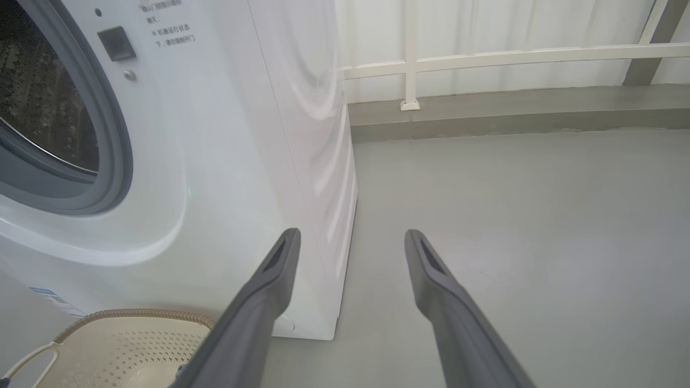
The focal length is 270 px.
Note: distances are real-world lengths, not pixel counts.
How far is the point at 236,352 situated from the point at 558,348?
0.529m

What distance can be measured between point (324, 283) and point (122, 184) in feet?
0.925

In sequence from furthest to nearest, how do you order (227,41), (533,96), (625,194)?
(533,96), (625,194), (227,41)

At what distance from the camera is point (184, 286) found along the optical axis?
0.381m

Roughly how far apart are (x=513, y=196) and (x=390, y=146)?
1.599ft

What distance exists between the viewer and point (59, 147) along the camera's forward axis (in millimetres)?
409

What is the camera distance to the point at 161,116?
23.1cm

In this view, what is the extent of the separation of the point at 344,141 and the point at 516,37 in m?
0.842

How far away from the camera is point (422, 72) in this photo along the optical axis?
1017 millimetres

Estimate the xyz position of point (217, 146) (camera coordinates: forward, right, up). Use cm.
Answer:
(22.3, -10.7, 5.6)

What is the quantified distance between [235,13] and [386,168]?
75.7cm

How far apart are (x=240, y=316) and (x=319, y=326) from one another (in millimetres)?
377

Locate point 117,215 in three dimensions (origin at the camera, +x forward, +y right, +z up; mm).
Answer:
(332, -291, -3)

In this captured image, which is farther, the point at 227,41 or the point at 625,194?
the point at 625,194

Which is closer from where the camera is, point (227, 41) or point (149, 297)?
point (227, 41)

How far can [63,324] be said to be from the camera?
573 mm

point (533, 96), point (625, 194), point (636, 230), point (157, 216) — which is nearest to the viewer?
point (157, 216)

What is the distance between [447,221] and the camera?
66.3 centimetres

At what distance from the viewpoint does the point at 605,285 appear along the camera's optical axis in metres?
0.470

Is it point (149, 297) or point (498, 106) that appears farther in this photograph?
point (498, 106)

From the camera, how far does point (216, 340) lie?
62 mm

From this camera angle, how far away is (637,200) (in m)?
0.620

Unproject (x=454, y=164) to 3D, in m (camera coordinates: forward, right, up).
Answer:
(0.864, 0.356, 0.160)
